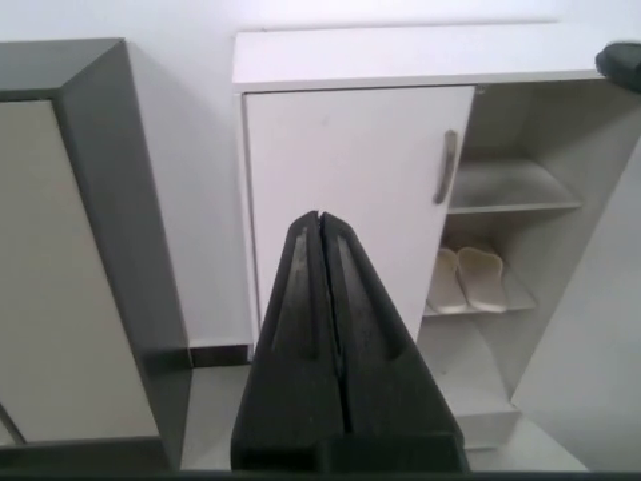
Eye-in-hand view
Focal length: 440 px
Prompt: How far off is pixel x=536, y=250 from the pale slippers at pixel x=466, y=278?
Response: 11.8 centimeters

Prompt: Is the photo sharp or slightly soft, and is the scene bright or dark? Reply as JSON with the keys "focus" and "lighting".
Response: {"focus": "slightly soft", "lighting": "bright"}

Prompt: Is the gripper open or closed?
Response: It is closed.

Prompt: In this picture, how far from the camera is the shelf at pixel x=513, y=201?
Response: 63.9 centimeters

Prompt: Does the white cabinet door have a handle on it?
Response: Yes, it does.

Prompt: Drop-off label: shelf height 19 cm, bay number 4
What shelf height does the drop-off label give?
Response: The label gives a shelf height of 19 cm.

